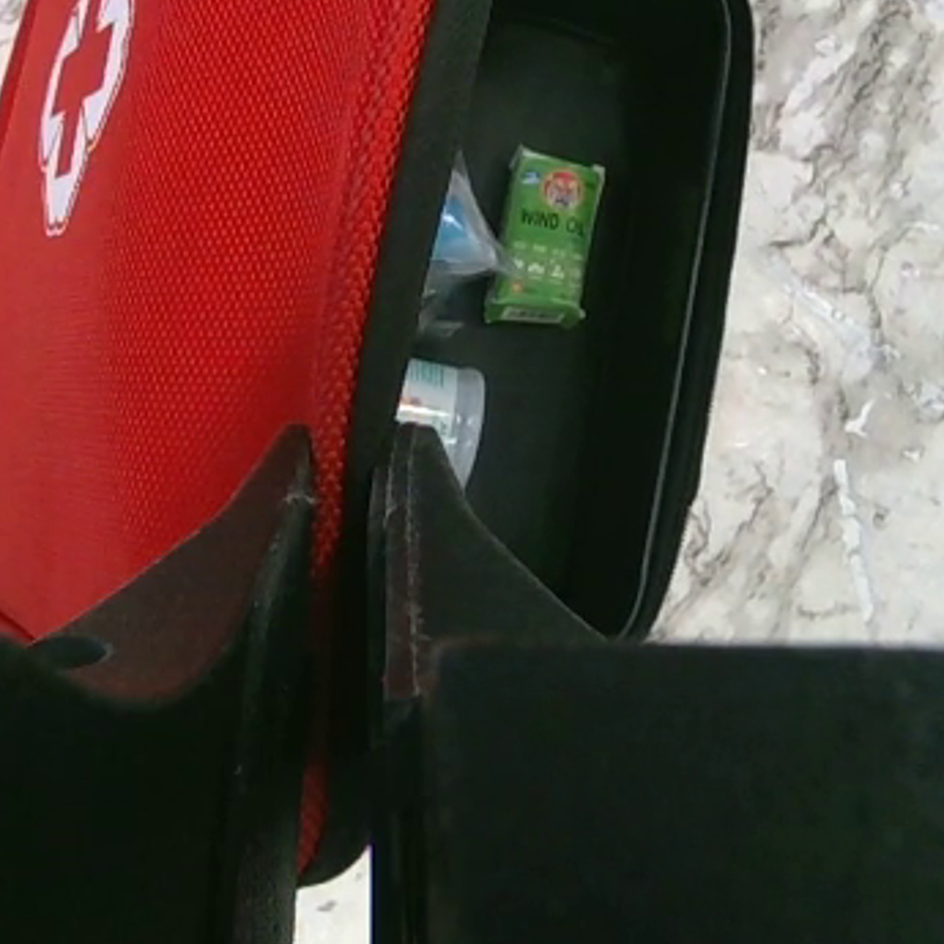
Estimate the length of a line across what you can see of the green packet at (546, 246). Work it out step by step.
Real size: about 6.1 cm
Edge pixels: (532, 321), (563, 160)
Size in pixels = sqrt((563 - 532)^2 + (321 - 160)^2) = 164 px
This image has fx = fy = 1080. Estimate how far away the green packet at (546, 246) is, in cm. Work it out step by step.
Depth = focal length * real size / size in pixels = 1080 * 6.1 / 164 = 40.2 cm
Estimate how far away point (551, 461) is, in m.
0.40
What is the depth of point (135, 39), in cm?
18.1
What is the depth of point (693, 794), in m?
0.03
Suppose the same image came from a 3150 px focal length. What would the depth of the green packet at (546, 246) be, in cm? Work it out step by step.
Depth = focal length * real size / size in pixels = 3150 * 6.1 / 164 = 117.2 cm
